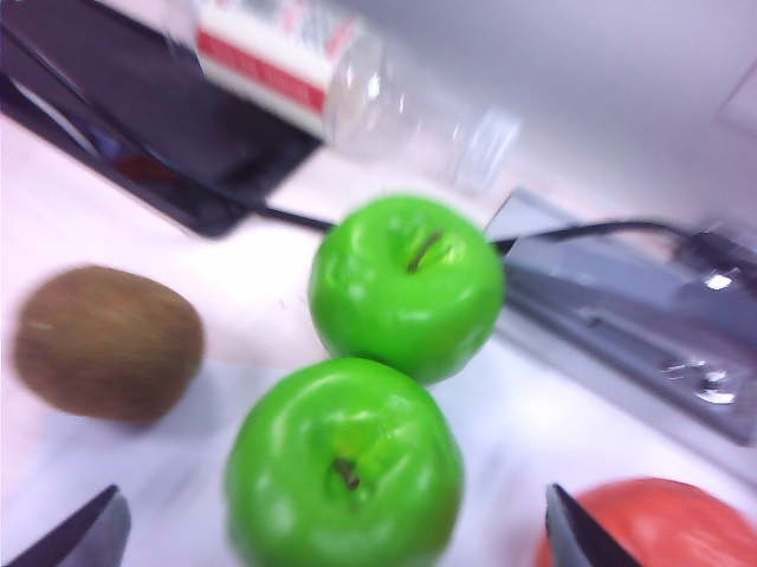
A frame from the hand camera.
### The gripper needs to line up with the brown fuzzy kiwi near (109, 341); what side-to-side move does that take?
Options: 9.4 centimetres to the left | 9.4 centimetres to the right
9.4 centimetres to the left

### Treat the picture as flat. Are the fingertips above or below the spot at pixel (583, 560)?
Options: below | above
above

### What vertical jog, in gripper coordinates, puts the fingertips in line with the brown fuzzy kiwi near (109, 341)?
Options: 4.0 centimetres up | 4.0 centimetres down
4.0 centimetres down

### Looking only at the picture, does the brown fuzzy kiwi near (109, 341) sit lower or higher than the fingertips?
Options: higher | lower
higher

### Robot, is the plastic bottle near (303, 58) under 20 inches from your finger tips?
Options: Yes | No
Yes

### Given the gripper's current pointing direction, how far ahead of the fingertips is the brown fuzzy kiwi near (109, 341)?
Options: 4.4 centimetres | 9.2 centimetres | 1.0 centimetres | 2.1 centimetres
9.2 centimetres

